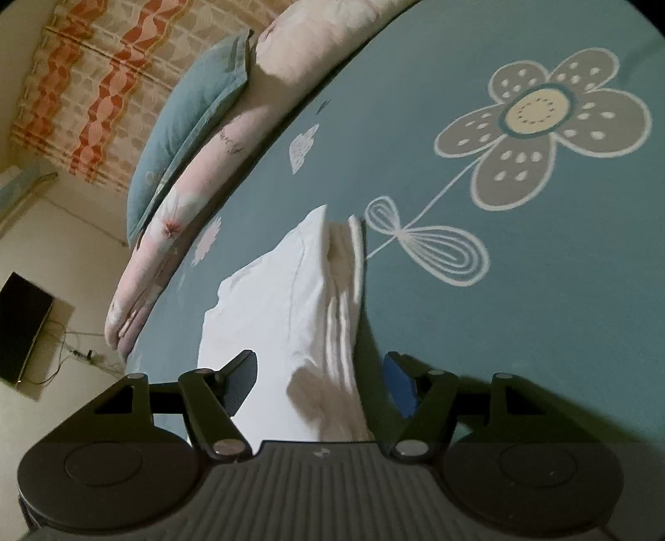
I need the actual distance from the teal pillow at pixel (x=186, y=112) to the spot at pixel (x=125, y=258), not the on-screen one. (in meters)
2.147 m
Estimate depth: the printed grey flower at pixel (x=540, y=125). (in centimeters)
13.0 cm
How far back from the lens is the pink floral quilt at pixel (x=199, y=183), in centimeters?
70.9 cm
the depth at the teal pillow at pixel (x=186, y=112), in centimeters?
59.7 cm
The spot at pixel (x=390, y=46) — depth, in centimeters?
38.0 cm
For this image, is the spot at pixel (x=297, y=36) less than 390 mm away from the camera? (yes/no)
no
